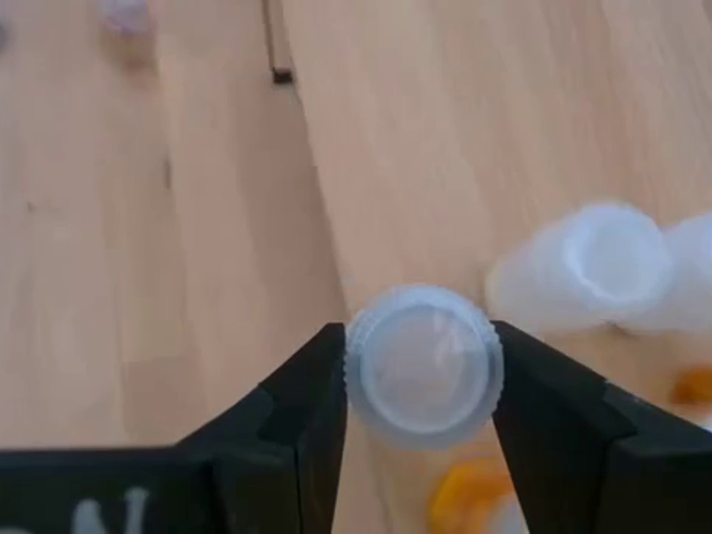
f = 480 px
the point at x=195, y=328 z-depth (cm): 31
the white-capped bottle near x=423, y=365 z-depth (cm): 9
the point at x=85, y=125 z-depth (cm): 34
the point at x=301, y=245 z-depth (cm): 33
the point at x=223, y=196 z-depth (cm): 33
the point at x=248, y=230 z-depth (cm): 33
